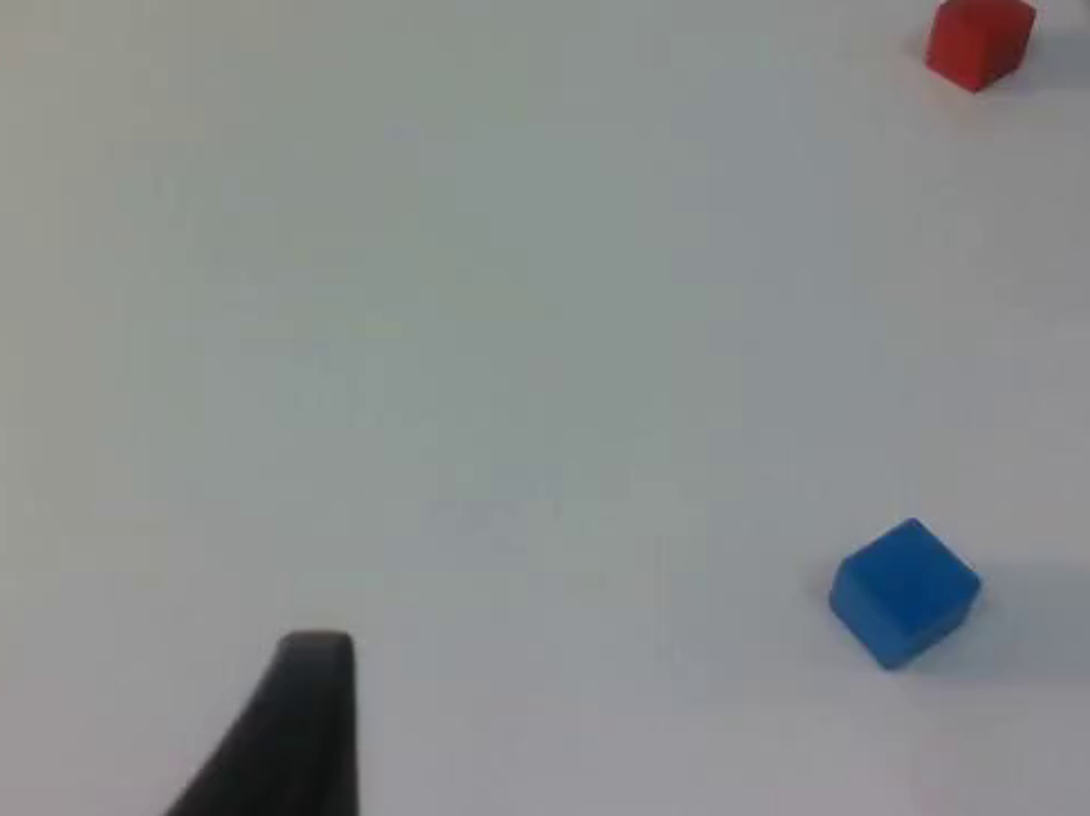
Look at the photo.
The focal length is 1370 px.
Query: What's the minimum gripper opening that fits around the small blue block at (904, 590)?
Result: 1.5 inches
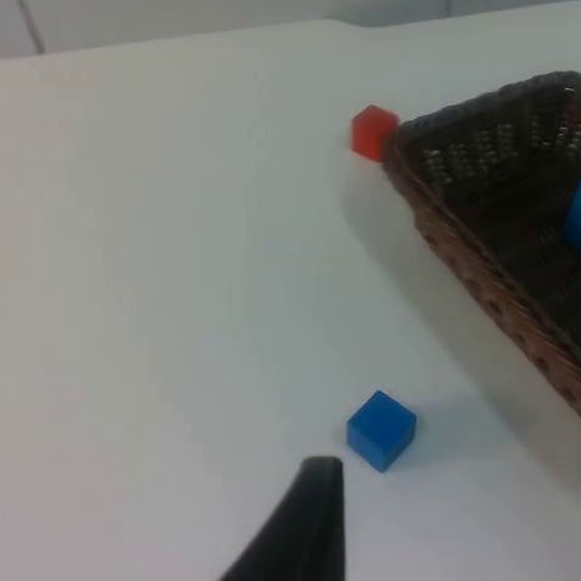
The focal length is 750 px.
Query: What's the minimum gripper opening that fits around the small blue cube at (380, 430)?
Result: 1.3 inches
